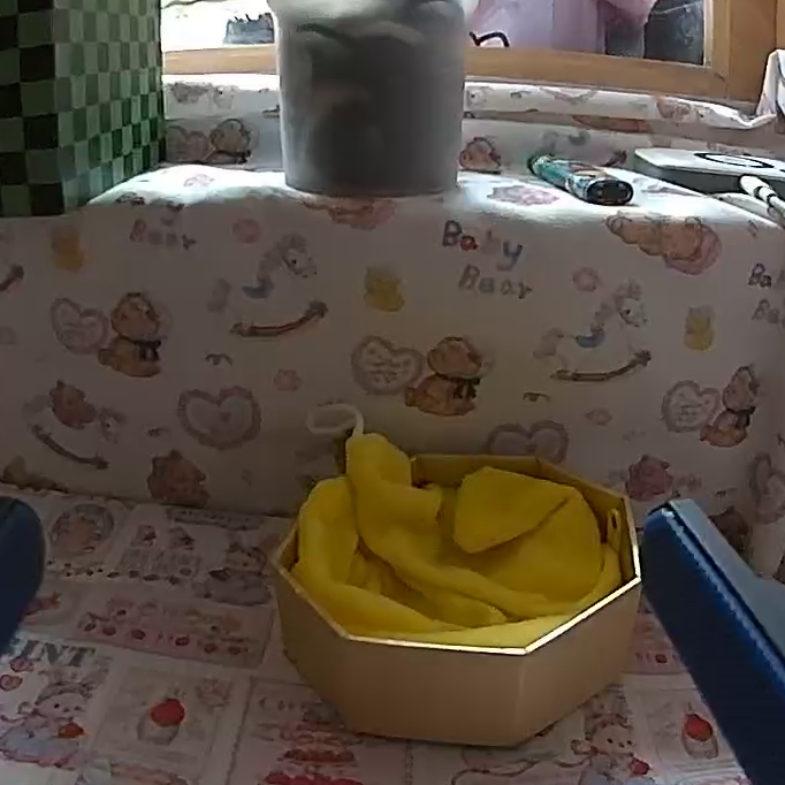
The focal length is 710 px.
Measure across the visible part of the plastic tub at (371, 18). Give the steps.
Real size ~ 7.5 cm
Edge pixels: (279, 67), (463, 67)
Size in the image = 463 - 279 = 184 px
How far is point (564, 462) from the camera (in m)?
0.29
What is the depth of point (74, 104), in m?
0.25
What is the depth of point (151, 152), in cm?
34.8
